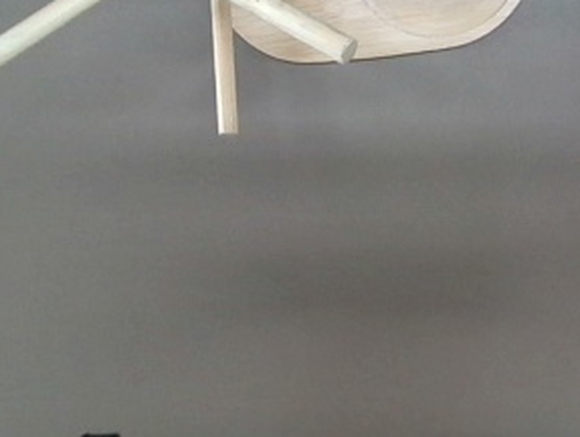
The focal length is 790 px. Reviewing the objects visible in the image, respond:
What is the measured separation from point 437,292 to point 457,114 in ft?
0.426

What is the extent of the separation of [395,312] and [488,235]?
0.088m

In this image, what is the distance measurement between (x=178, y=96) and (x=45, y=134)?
97 mm

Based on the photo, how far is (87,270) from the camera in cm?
59.1

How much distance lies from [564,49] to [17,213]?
0.399 metres

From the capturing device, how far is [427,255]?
0.555 m

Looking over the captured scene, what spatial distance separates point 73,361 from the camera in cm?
61.2

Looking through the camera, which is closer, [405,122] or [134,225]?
[405,122]

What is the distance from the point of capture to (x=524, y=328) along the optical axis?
561 millimetres

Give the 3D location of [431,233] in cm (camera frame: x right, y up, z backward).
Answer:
(10.1, -1.0, -55.1)

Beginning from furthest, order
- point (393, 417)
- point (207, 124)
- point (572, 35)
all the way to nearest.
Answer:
point (393, 417)
point (207, 124)
point (572, 35)

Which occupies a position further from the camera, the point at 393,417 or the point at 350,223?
the point at 393,417

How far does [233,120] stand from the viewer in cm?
38.7

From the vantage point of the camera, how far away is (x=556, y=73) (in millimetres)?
509

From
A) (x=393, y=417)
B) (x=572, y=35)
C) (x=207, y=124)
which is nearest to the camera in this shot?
(x=572, y=35)

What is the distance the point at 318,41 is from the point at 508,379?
0.387 meters

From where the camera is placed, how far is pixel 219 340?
1.945 ft

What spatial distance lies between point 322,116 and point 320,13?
0.070 metres

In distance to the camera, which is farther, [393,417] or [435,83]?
[393,417]

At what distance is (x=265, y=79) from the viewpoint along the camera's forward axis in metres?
0.537

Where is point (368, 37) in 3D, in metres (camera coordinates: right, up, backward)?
(0.053, 0.121, -0.516)

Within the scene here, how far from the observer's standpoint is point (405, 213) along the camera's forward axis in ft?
1.802

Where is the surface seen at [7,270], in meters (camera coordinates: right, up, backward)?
(-0.199, -0.035, -0.599)
